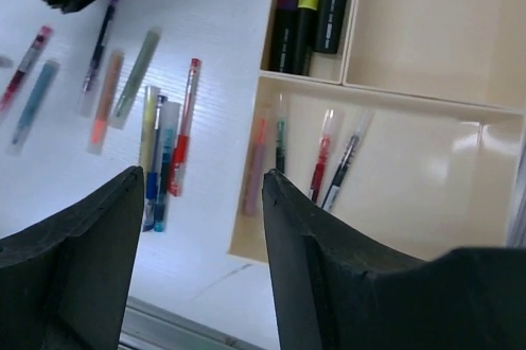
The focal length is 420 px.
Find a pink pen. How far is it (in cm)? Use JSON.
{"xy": [42, 38], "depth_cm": 48.1}
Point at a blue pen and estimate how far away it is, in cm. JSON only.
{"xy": [50, 70], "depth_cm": 47.7}
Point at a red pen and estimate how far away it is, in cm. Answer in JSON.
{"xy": [193, 75], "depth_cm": 45.1}
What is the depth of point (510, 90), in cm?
36.2
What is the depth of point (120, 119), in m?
0.46
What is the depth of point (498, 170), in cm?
36.0
